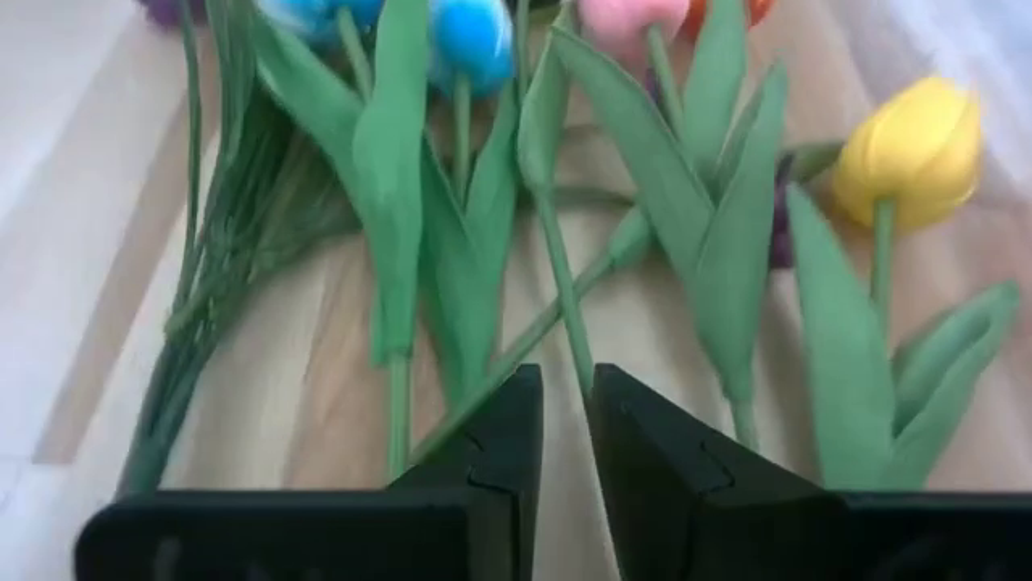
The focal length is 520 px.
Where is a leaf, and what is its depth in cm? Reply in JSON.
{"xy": [847, 352], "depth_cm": 11.4}
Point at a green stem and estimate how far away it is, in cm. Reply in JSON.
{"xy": [657, 45], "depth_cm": 15.7}
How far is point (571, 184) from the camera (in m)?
0.154
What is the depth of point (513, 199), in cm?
14.0
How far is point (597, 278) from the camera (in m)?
0.138
